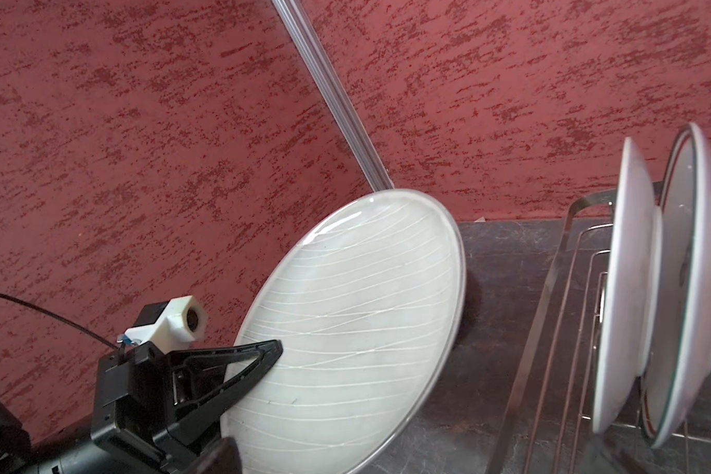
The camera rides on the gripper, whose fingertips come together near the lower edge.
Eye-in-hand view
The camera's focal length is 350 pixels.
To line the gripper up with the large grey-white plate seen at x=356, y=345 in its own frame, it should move 0.032 m to the left and 0.068 m down.
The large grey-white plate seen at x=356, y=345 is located 0.147 m from the end effector's fingertips.
